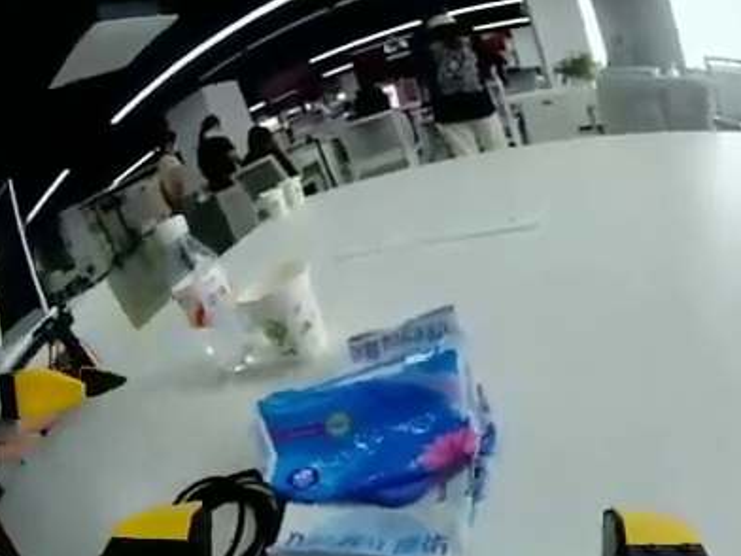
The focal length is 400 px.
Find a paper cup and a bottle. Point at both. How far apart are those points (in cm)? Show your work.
Paper cup: pixel (280, 307), depth ≈ 34.1 cm
Bottle: pixel (201, 288), depth ≈ 35.5 cm
Difference across the image ≈ 9.3 cm
Depth difference = 35.5 - 34.1 = 1.4 cm
Straight-line distance = √(difference across the image² + depth difference²) = √(9.3² + 1.4²) = 9.4 cm
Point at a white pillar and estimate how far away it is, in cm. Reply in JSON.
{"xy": [549, 10], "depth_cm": 367.6}
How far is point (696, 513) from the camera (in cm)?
14.9
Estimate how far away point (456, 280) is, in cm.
42.3
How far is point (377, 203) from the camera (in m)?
0.815
